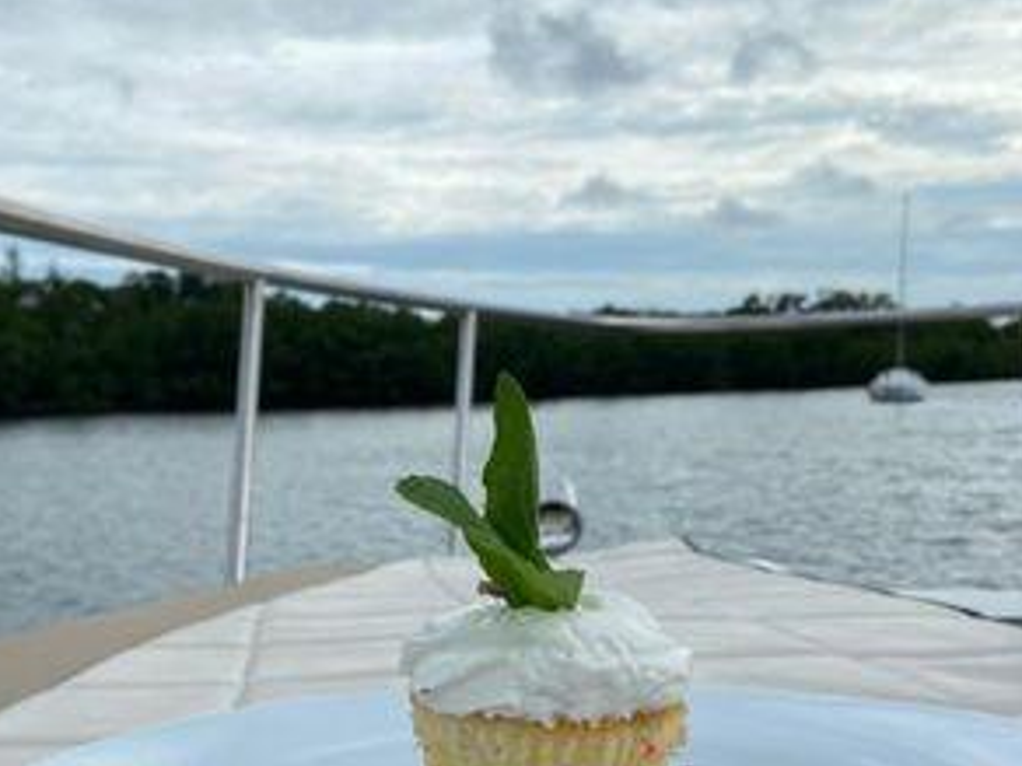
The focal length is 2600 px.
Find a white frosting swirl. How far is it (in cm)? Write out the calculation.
Location: (547, 662)
Endpoints: (404, 662), (687, 662)
Span in the image = 687 - 404 = 283 px
True span ≈ 6.3 cm
Distance = focal length * true span / span in the image = 2600 * 6.3 / 283 = 57.9 cm
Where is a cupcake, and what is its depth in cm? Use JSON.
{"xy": [537, 694], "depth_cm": 57.8}
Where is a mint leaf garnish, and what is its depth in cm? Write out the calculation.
Location: (505, 512)
Endpoints: (495, 383), (530, 606)
Span in the image = sqrt((530 - 495)^2 + (606 - 383)^2) = 226 px
True span ≈ 4.8 cm
Distance = focal length * true span / span in the image = 2600 * 4.8 / 226 = 55.2 cm
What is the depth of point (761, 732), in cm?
64.9
